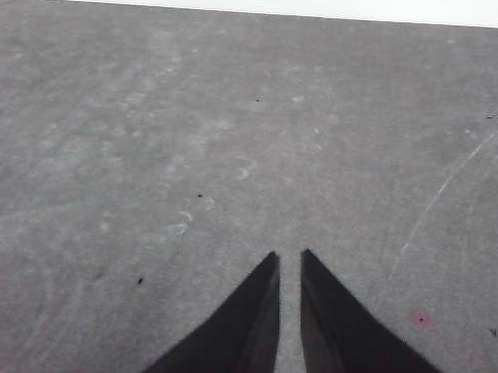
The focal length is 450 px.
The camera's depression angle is 37°.
